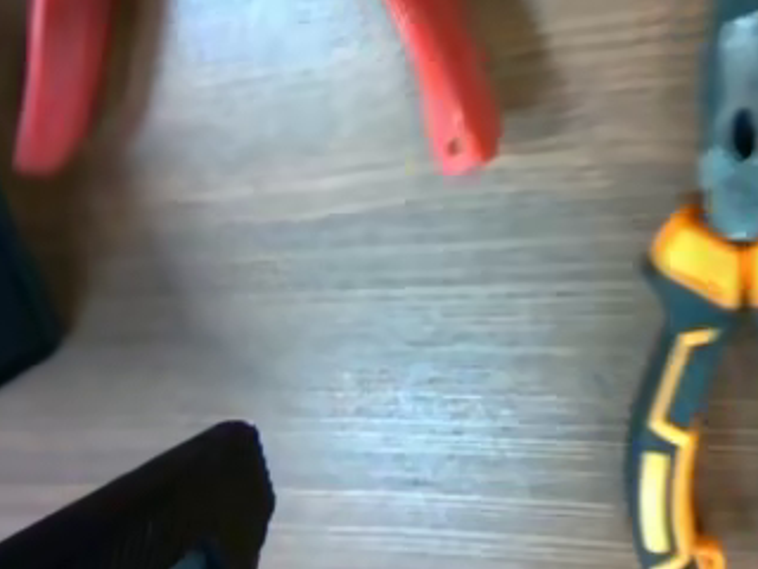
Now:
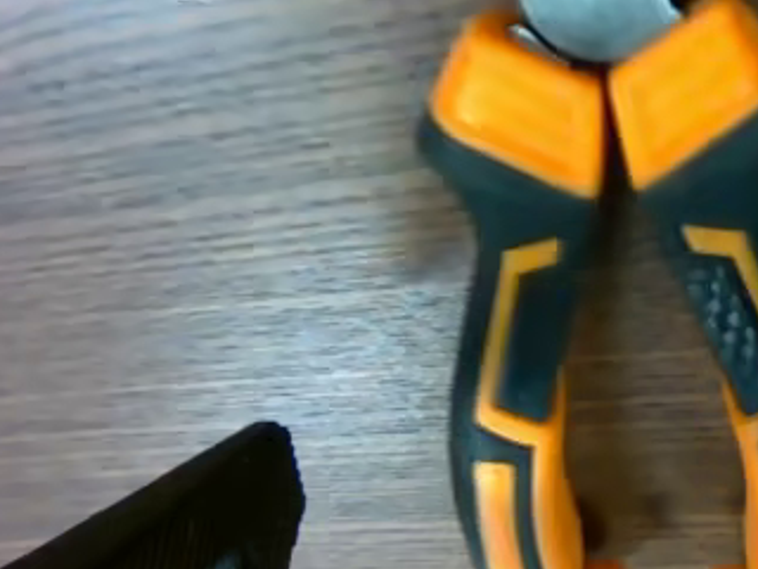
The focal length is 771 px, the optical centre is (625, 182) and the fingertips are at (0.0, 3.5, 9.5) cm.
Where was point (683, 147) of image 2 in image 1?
out of view
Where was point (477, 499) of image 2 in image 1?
[645, 476]
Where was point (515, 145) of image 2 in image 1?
[693, 279]
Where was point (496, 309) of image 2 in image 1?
[671, 364]
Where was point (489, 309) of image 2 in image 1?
[665, 364]
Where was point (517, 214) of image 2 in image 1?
[690, 314]
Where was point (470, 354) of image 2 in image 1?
[649, 388]
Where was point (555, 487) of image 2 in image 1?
[685, 479]
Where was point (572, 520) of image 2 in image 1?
[692, 502]
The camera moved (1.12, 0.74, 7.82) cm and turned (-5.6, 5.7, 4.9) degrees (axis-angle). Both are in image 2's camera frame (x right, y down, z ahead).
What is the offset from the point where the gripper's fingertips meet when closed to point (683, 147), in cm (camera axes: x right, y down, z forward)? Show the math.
Match in image 1: out of view, so can't triangulate
Estimated depth ≈ 7.7 cm
Right of the camera = (x - centre x) · depth / focal length = (683 - 625) · 7.7 / 771 = 0.6 cm
Down from the camera = (y - centre y) · depth / focal length = (147 - 182) · 7.7 / 771 = -0.3 cm
From the fingertips = (right, down, depth) - fingertips = (0.6, -0.3, 7.7) - (0.0, 3.5, 9.5) = (0.6, -3.8, -1.8) cm
Between the fingers? no
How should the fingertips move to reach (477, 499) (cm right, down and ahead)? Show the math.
Match in image 1: (645, 476)
Lens distortion: small
With the camera's turn undone = (645, 476) rotated by (5.6, -5.7, -4.9) degrees = (590, 393)
Disparity in x = 590 - 477 = 113 px
Pixels from centre = 590 - 625 = -35 px
Depth = (focal length · move right - pixels from centre · move ahead) / disparity = (771 · 1.12 - (-35) · 7.82) / 113 = (863.52 - (-273.7)) / 113 = 1137.22 / 113 = 10.1 cm
Right of the camera = (x - centre x) · depth / focal length = (477 - 625) · 10.1 / 771 = -1.9 cm
Down from the camera = (y - centre y) · depth / focal length = (499 - 182) · 10.1 / 771 = 4.2 cm
From the fingertips = (right, down, depth) - fingertips = (-1.9, 4.2, 10.1) - (0.0, 3.5, 9.5) = (-1.9, 0.7, 0.6) cm
Between the fingers? yes
